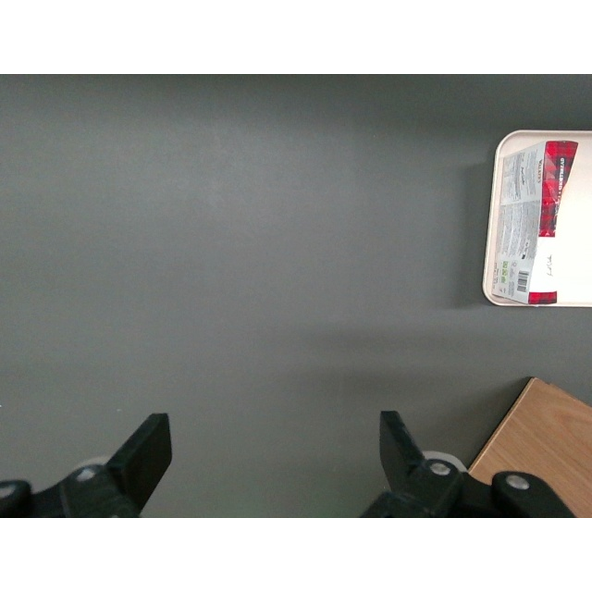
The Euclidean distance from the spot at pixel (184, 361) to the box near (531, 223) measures 22.1 in.
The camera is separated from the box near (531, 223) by 19.0 in.
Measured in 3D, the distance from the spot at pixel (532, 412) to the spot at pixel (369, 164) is 18.6 in.
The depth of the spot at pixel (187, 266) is 22.7 in.
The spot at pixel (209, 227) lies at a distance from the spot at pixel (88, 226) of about 7.6 in.
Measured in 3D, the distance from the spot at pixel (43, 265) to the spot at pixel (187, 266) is 9.2 in.
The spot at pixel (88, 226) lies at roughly 22.2 in from the camera.
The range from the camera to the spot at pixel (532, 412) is 22.5 in.
